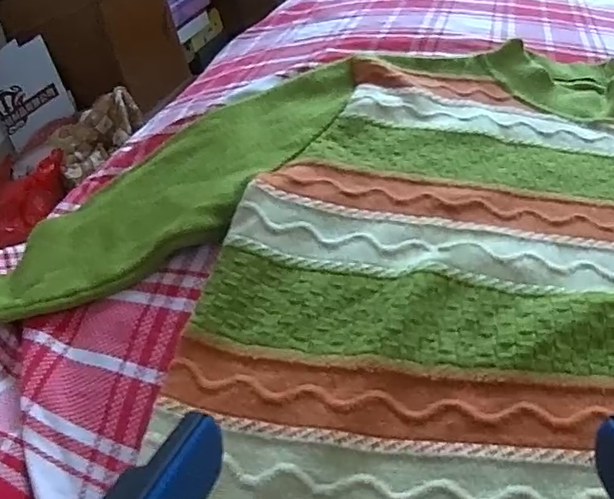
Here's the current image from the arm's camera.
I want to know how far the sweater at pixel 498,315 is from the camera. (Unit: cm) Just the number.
20.4
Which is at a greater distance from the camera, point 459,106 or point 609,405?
point 459,106
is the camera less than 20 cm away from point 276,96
no
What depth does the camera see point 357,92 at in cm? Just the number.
33.4
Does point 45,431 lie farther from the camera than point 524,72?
no
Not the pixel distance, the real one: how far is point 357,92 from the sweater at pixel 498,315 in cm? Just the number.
19.9
